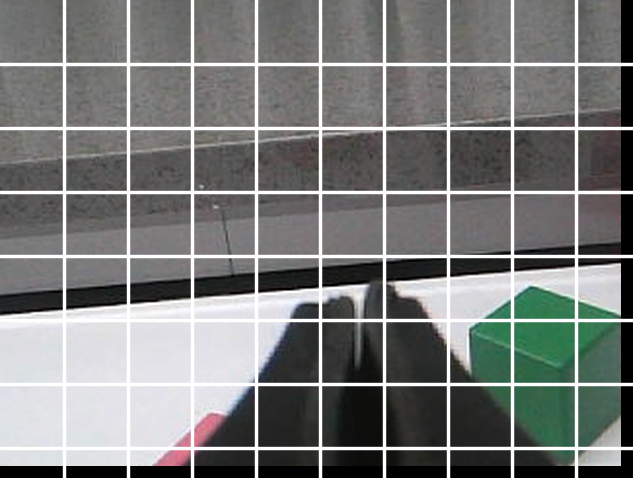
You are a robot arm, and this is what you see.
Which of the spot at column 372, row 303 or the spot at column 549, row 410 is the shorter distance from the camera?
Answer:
the spot at column 372, row 303
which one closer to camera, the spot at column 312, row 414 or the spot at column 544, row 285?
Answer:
the spot at column 312, row 414
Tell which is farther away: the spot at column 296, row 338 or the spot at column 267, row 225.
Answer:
the spot at column 267, row 225
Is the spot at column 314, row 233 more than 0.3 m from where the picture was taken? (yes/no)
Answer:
yes
